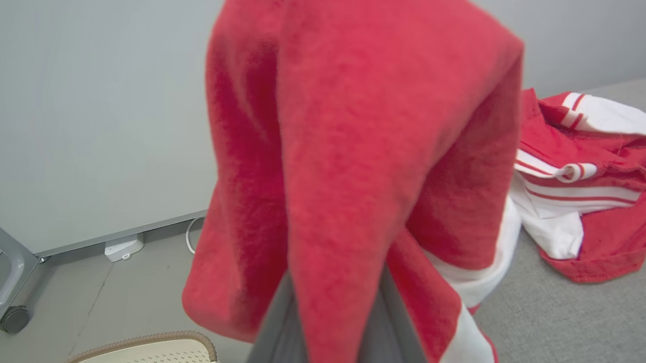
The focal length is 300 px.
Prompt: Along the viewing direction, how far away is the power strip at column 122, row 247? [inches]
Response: ~33.5 inches.

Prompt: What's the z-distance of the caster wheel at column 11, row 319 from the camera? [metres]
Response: ~0.711 metres.

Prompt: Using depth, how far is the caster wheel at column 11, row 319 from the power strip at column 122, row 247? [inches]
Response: ~11.2 inches.

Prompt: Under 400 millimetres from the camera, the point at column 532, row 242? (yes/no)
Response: Yes.

